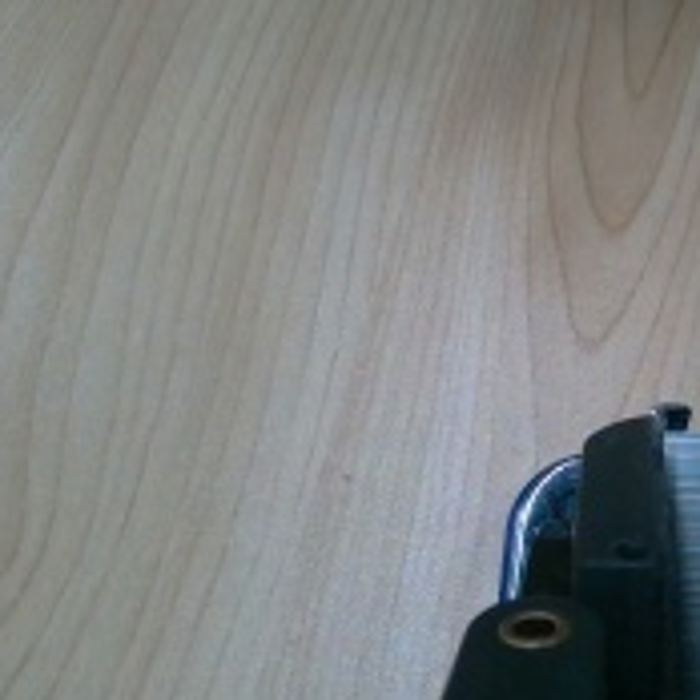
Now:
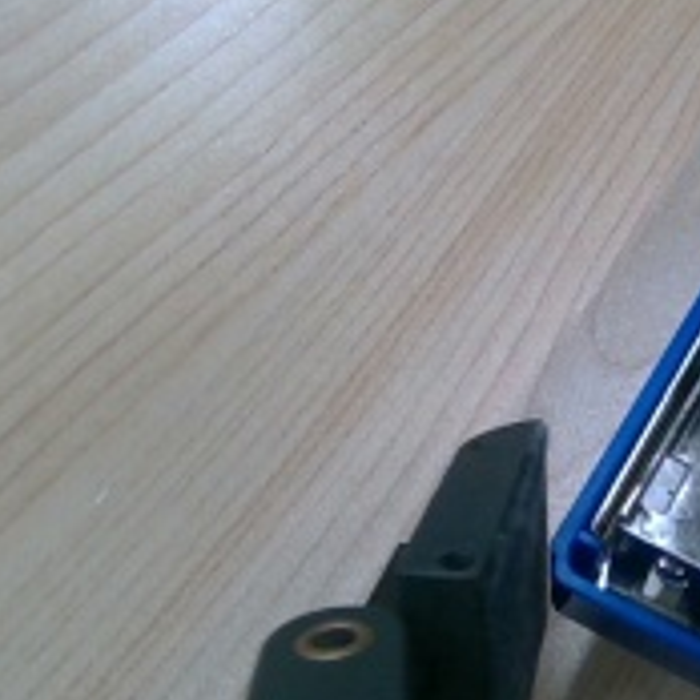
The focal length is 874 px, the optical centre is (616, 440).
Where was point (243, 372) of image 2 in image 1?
out of view
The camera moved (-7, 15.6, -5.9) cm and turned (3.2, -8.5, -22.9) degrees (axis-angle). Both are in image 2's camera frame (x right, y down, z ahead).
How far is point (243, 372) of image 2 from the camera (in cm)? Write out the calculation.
Same point in image 1: out of view, so can't triangulate
Depth ≈ 13.6 cm
